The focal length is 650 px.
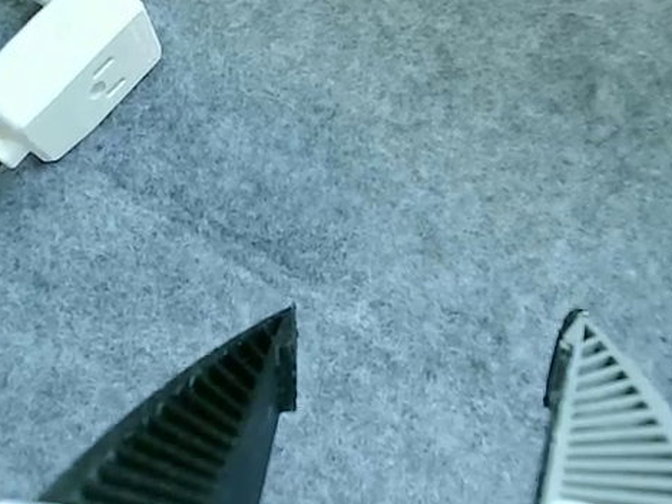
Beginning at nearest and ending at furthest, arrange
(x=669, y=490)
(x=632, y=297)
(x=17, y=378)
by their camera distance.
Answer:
(x=669, y=490) → (x=17, y=378) → (x=632, y=297)

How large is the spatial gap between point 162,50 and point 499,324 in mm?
132

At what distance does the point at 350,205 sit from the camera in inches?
7.59

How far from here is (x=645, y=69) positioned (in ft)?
0.70

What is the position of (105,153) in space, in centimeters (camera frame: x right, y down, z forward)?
(-6.8, -2.9, 19.0)

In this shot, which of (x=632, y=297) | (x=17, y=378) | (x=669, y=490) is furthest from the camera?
(x=632, y=297)

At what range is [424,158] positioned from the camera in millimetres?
199

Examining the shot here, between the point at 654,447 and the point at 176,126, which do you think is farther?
the point at 176,126

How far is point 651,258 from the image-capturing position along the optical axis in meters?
0.20

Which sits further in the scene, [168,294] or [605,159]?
[605,159]

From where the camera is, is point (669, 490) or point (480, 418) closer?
point (669, 490)

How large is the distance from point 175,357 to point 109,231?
41 mm

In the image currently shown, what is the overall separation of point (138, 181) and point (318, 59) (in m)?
0.07

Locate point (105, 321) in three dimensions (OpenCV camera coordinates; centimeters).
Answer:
(-6.4, 1.9, 17.8)

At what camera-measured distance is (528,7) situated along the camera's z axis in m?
0.21

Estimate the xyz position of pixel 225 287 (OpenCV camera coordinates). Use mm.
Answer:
(-31, 10, 184)

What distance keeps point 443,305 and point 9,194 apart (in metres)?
0.13

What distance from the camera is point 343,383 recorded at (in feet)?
0.59

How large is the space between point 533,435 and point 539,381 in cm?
1.5

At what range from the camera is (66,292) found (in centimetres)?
17.9

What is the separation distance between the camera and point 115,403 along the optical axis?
0.17 metres

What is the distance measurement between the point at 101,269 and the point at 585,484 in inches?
5.52

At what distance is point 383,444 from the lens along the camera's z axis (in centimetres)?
17.7
